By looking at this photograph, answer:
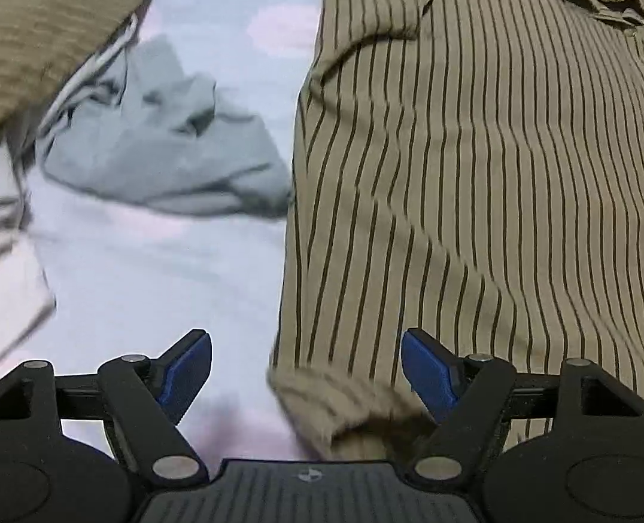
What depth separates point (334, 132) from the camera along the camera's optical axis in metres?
0.269

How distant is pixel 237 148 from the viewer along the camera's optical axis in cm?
25.1

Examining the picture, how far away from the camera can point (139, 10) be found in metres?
0.331

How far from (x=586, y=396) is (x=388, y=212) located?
0.173 m

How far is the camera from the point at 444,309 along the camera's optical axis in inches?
9.30

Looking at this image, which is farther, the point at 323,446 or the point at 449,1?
the point at 449,1

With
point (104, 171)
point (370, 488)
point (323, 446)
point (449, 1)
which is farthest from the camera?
point (449, 1)

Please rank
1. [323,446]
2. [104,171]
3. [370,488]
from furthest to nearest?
[104,171] → [323,446] → [370,488]

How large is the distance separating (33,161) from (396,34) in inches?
11.32

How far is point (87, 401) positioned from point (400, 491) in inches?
2.66

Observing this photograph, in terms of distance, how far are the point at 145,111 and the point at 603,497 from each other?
0.311 metres

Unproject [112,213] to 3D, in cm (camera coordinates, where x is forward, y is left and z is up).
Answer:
(25.9, 13.2, 2.9)

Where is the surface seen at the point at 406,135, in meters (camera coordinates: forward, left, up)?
(0.275, -0.054, 0.080)

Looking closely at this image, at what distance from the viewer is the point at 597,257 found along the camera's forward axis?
247 millimetres

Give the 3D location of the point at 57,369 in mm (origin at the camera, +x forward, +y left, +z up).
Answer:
(223, 154, -65)

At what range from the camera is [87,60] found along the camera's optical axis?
0.894ft

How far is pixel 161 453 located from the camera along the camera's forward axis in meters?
0.063

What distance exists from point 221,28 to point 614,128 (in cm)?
32.3

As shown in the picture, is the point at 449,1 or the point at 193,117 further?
the point at 449,1

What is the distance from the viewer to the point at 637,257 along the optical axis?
0.247 meters

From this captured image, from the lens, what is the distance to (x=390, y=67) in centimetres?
29.5

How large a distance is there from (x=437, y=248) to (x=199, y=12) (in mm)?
279

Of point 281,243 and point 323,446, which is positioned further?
point 281,243
